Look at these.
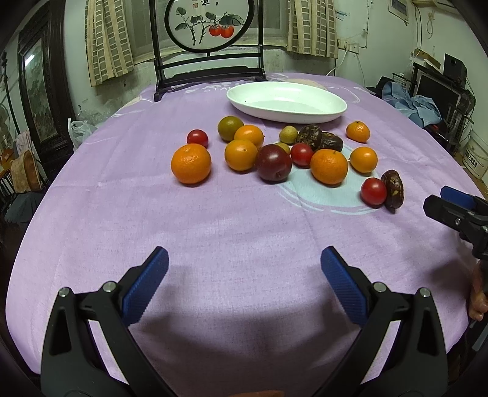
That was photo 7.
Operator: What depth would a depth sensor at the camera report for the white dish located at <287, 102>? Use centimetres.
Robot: About 38.3 cm
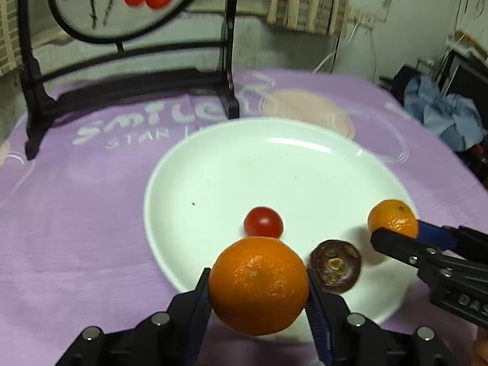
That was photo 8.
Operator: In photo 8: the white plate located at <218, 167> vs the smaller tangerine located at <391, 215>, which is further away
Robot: The white plate
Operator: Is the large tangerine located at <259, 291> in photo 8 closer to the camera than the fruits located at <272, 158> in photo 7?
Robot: Yep
